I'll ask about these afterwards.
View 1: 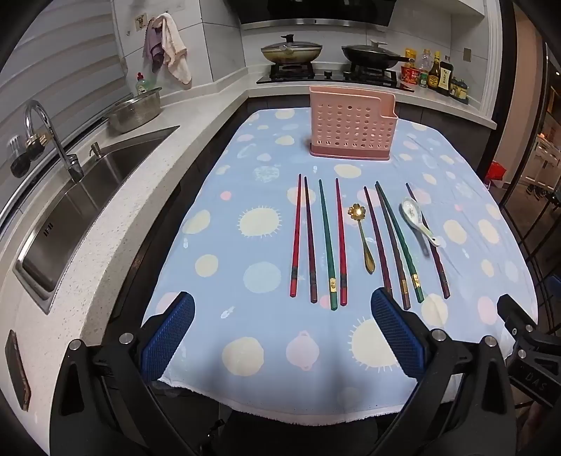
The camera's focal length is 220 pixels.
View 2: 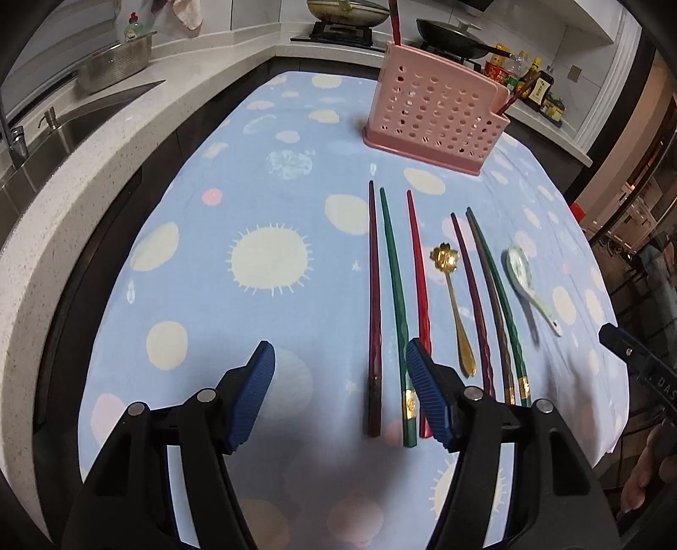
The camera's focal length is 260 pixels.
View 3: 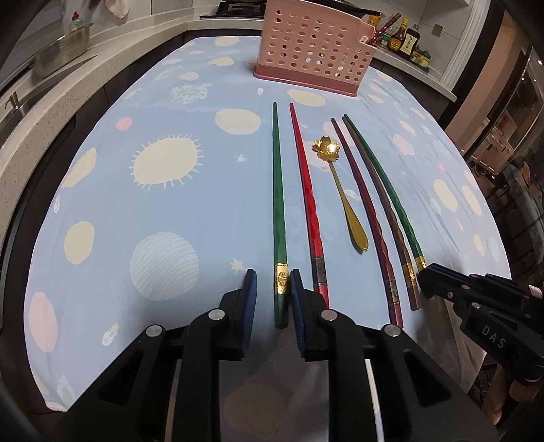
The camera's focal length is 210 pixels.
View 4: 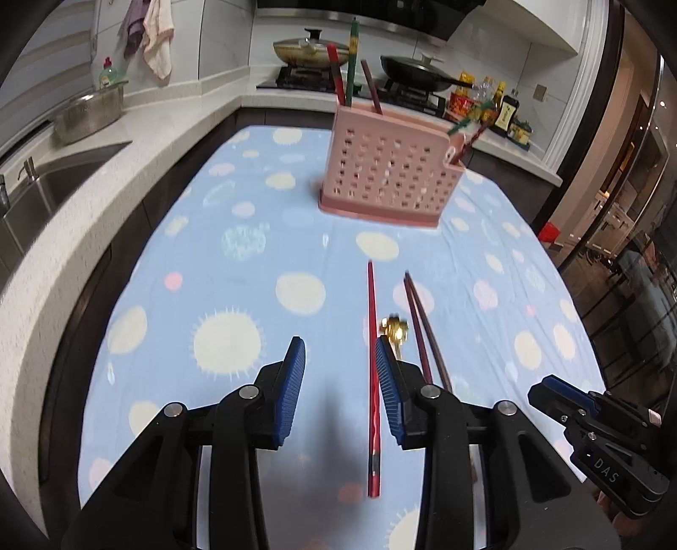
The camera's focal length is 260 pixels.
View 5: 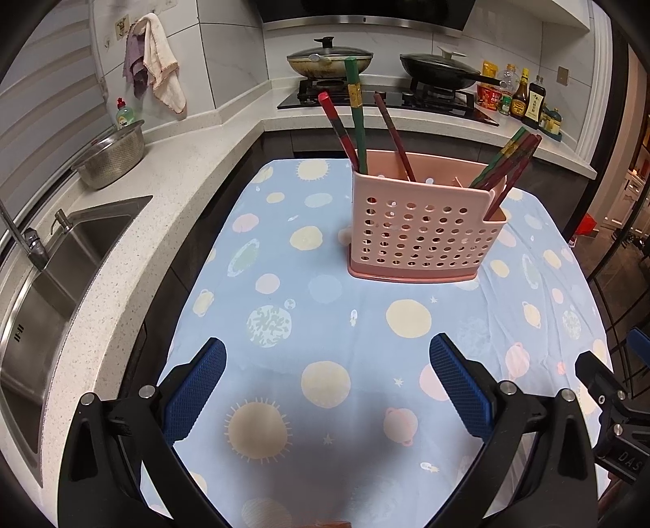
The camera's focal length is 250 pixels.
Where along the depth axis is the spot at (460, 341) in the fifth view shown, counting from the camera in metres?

0.246

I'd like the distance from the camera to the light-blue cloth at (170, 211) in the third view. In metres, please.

0.137

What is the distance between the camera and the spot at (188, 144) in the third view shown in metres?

0.172

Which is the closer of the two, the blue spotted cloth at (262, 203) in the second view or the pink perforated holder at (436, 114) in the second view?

blue spotted cloth

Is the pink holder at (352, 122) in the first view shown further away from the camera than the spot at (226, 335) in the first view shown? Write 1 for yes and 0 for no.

1

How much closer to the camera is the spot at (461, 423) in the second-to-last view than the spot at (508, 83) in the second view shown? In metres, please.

0.720

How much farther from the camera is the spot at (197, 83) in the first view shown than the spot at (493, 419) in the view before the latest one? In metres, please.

0.679

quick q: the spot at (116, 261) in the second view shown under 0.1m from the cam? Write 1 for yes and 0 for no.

0

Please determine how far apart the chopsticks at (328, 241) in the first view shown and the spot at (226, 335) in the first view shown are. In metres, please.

0.179

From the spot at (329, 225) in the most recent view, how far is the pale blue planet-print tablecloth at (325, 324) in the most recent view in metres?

0.160

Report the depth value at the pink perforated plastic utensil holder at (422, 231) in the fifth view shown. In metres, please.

0.244

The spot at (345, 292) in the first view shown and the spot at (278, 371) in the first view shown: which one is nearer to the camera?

spot at (278, 371) in the first view shown

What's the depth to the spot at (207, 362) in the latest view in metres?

0.087

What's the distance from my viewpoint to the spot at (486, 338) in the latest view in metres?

0.244

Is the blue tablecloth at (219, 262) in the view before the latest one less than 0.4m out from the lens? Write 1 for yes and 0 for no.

1

